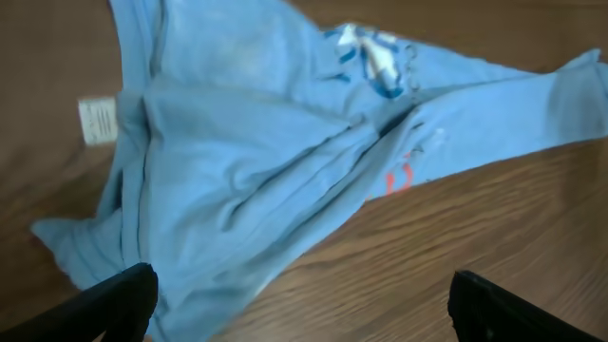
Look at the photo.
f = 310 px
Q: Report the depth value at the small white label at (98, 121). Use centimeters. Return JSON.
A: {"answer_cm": 19.1}
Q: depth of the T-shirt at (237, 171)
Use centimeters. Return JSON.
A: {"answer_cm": 19.7}
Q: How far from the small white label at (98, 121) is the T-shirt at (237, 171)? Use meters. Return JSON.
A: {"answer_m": 0.091}
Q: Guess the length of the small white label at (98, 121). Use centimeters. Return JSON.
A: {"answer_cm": 2.9}
